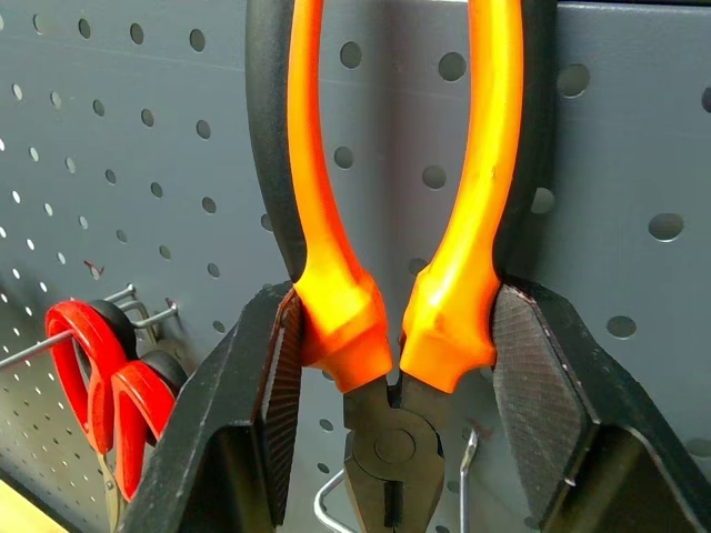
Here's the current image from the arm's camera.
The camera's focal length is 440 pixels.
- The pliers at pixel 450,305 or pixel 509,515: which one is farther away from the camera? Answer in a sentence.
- Between the pliers at pixel 450,305 and pixel 509,515, the more distant from the lens is pixel 509,515.
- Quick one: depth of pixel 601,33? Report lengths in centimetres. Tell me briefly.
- In camera coordinates, pixel 601,33 has a depth of 8.2 cm.
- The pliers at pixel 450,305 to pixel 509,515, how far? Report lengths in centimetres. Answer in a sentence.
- The actual distance between the pliers at pixel 450,305 and pixel 509,515 is close to 10.3 cm.
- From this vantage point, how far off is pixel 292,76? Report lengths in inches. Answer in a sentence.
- From where the picture was taken, pixel 292,76 is about 2.8 in away.
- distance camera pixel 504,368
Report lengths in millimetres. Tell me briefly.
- Pixel 504,368 is at a depth of 84 mm.
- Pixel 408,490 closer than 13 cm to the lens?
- Yep.
